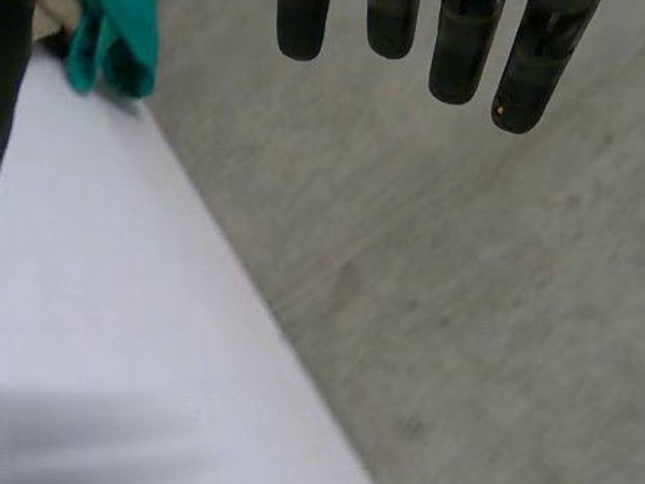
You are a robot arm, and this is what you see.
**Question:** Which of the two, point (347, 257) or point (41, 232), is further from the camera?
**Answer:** point (347, 257)

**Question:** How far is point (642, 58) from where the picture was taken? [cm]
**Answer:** 64.1 cm

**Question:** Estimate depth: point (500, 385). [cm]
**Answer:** 60.5 cm

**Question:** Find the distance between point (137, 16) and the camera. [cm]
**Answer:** 67.5 cm

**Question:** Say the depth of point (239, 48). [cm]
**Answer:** 84.0 cm

